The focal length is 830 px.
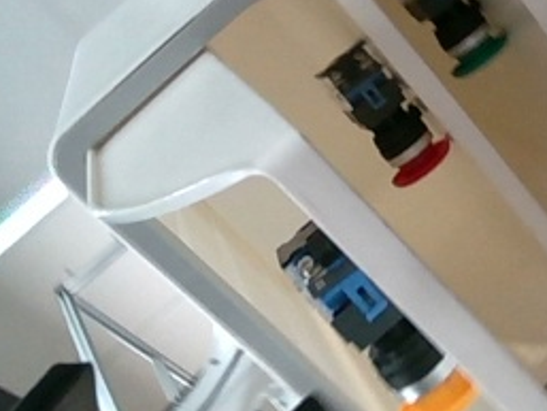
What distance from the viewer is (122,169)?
31.7 cm

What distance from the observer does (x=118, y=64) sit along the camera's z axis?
36.5cm

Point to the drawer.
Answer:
(545,377)

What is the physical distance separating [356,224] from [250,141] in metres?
0.042

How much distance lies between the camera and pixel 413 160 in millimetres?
439

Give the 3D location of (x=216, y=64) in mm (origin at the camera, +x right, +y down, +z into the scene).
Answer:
(-22, -56, 331)

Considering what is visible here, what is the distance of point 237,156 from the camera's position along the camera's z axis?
256 mm

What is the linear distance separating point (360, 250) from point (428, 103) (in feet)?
0.435

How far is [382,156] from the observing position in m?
0.445

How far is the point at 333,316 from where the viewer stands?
33.1 cm

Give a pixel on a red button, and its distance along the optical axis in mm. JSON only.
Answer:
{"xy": [403, 139], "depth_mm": 433}

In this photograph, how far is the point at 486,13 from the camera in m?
0.433

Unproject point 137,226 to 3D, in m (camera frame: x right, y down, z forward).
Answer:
(-0.054, 0.008, 0.349)

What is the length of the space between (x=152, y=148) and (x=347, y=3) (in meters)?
0.103

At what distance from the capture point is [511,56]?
44.2 cm
